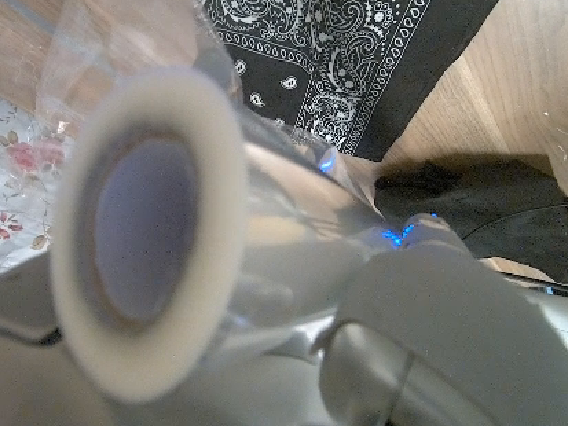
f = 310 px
Which object lies further away from the lens, the spot at pixel (x=447, y=46) or the spot at pixel (x=263, y=114)?
1: the spot at pixel (x=447, y=46)
2: the spot at pixel (x=263, y=114)
-> 2
Check which of the spot at pixel (x=543, y=29) and the spot at pixel (x=4, y=46) is farther from the camera.
1: the spot at pixel (x=543, y=29)
2: the spot at pixel (x=4, y=46)
-> 2
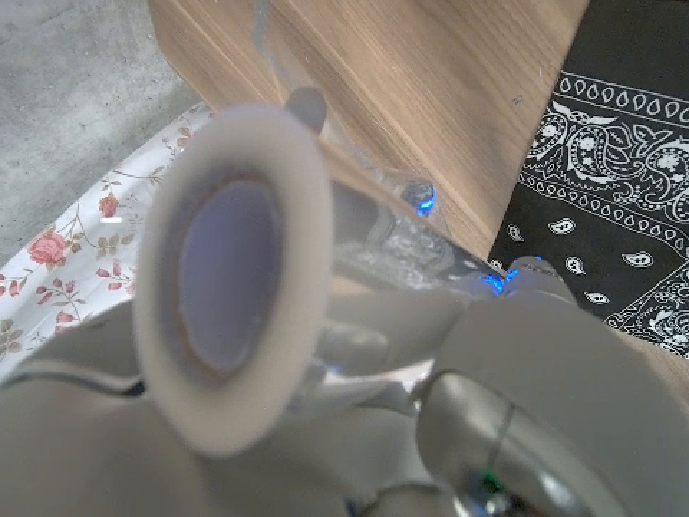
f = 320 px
Which object lies further away from the lens, the spot at pixel (x=597, y=118) or the spot at pixel (x=45, y=234)?
1: the spot at pixel (x=45, y=234)
2: the spot at pixel (x=597, y=118)
-> 1
Check which of the spot at pixel (x=260, y=48) and the spot at pixel (x=673, y=175) is farther from the camera.
1: the spot at pixel (x=673, y=175)
2: the spot at pixel (x=260, y=48)
-> 2
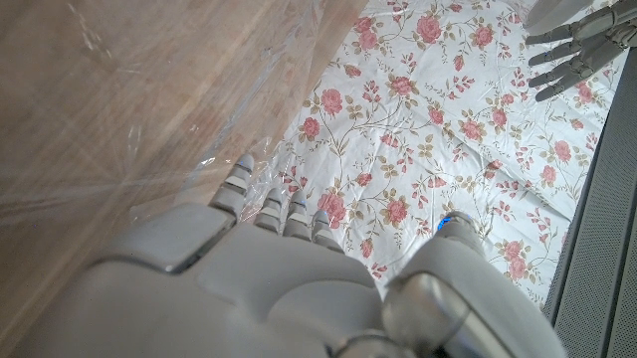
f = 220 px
Which object lies further away from the lens, the spot at pixel (x=85, y=58) or the spot at pixel (x=400, y=178)?
1: the spot at pixel (x=400, y=178)
2: the spot at pixel (x=85, y=58)
-> 1
Check which of the spot at pixel (x=186, y=162) and the spot at pixel (x=437, y=103) is farther from the camera.
1: the spot at pixel (x=186, y=162)
2: the spot at pixel (x=437, y=103)
-> 2
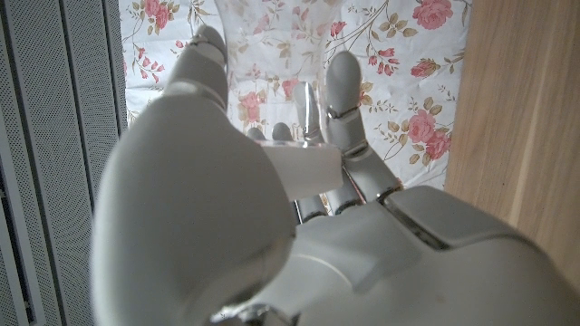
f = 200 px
Which object lies further away from the lens, the spot at pixel (x=55, y=102) or the spot at pixel (x=443, y=18)?
1: the spot at pixel (x=55, y=102)
2: the spot at pixel (x=443, y=18)
-> 1
Check which of the spot at pixel (x=159, y=15) and the spot at pixel (x=494, y=185) is farther from the camera.
1: the spot at pixel (x=159, y=15)
2: the spot at pixel (x=494, y=185)
-> 1
